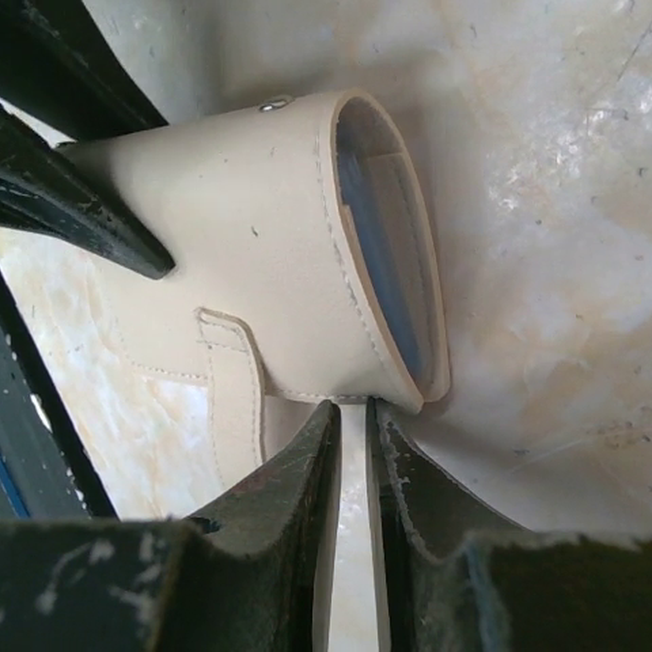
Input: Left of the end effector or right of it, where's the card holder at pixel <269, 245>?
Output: left
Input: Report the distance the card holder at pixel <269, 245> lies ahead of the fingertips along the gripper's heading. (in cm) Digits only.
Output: 1.1
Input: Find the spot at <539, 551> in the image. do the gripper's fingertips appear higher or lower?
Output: higher
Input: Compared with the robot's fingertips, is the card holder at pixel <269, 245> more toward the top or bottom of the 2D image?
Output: top
